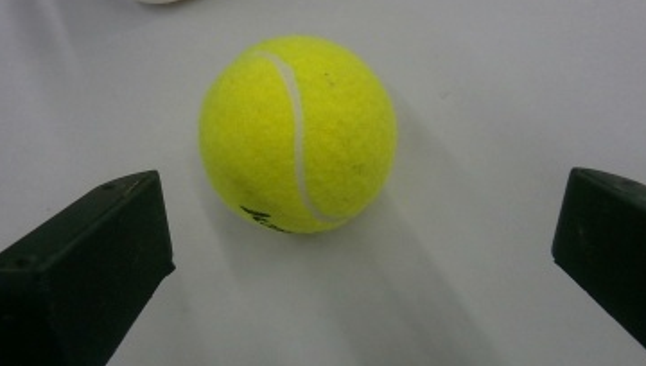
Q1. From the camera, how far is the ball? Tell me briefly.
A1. The z-distance from the camera to the ball is 10.7 centimetres.

